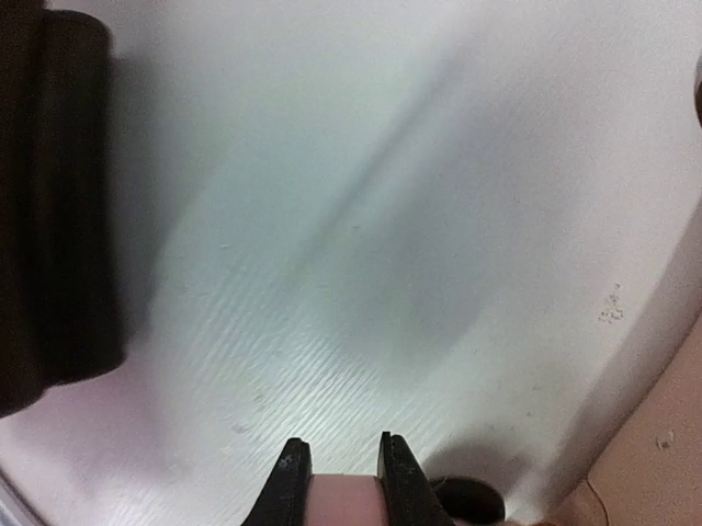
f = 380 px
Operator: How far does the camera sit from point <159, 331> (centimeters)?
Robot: Around 18.2 cm.
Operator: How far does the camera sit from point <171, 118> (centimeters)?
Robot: Around 17.6 cm.
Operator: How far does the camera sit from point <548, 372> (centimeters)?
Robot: Around 16.1 cm.
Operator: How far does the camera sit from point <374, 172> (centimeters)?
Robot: Around 16.6 cm.
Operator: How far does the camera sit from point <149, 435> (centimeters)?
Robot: Around 18.8 cm.
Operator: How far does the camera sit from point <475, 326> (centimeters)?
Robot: Around 16.4 cm.
